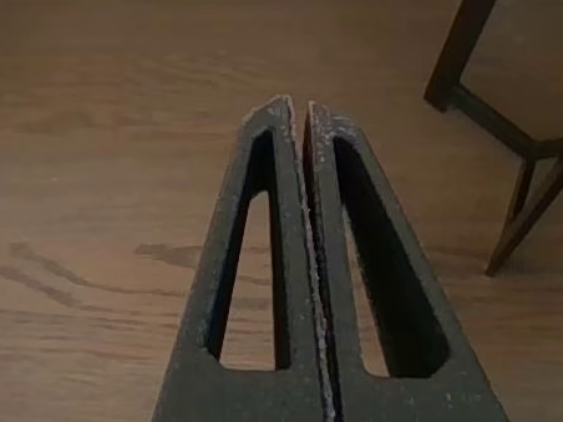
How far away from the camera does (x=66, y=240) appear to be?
973mm

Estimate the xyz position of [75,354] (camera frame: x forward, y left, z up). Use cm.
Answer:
(91.6, 23.4, -16.1)

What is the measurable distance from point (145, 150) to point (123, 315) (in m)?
0.217

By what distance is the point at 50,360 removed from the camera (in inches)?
35.95

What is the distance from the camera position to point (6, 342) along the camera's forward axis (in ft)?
3.021

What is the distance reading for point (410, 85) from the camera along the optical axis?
1.069 metres

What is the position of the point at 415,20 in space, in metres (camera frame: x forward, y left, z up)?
(1.115, -0.181, 0.263)

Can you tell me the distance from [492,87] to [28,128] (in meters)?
0.600

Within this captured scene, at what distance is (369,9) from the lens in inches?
44.19

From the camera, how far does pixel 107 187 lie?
100.2cm

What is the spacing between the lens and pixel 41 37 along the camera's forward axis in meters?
1.093

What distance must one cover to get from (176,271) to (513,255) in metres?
0.393

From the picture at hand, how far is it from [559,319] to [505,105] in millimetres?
274

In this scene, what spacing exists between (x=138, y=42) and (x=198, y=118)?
0.149 metres

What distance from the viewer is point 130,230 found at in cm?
97.8

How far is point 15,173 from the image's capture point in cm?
100.9

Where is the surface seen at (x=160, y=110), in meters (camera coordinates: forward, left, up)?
(1.049, 0.161, 0.132)

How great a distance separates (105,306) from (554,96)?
2.018 feet

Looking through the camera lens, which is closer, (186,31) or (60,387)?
(60,387)
